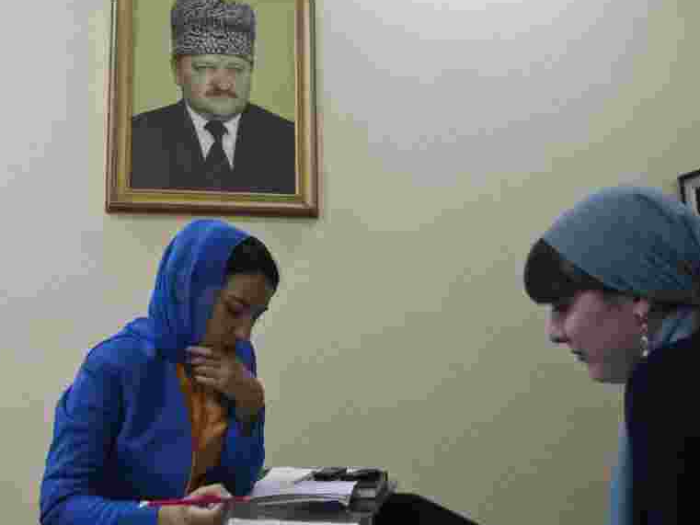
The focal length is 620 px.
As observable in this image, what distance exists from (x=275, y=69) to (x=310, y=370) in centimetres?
95

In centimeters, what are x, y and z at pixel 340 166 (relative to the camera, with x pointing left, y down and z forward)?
(3, -30, 197)

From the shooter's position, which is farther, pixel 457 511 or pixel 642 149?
pixel 642 149

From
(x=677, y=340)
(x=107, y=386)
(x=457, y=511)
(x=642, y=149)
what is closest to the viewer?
(x=677, y=340)

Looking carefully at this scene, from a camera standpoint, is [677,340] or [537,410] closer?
[677,340]

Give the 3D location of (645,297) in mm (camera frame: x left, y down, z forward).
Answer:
(-377, 45, 783)

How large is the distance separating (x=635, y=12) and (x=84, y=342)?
2183mm

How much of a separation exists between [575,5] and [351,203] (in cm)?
111

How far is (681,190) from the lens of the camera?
2.17 metres

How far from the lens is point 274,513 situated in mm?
950

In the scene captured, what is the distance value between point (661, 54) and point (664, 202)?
1747 millimetres

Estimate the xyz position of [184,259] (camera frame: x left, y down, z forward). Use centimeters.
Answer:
(29, -1, 111)

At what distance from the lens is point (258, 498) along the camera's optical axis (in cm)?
104

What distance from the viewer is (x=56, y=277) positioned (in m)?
1.77

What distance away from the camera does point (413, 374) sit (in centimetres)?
192

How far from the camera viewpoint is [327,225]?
1.93m

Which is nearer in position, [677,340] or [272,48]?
[677,340]

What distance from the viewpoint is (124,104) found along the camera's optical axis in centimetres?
185

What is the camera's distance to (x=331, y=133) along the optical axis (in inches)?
78.0

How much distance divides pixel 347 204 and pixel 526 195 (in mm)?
616

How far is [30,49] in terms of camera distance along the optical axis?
1841 mm

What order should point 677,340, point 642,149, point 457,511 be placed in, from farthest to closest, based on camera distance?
point 642,149 > point 457,511 > point 677,340

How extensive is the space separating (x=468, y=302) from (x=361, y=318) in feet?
1.16
